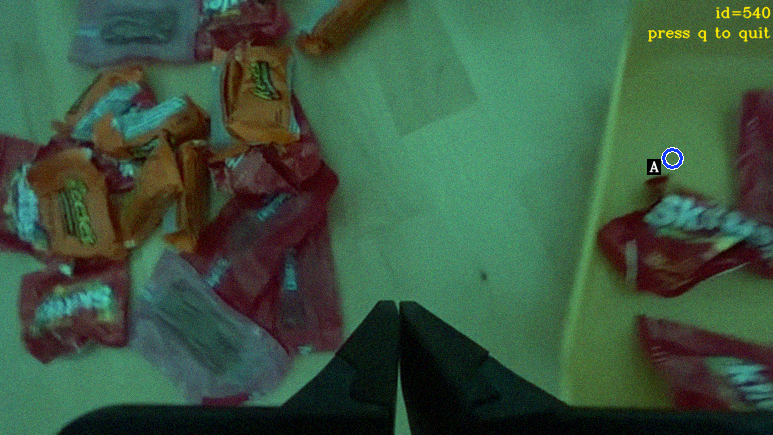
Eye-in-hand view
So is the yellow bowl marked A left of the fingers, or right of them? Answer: Right, as far as I can tell.
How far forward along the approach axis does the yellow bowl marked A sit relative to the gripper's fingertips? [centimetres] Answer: The yellow bowl marked A is 11.1 centimeters ahead.
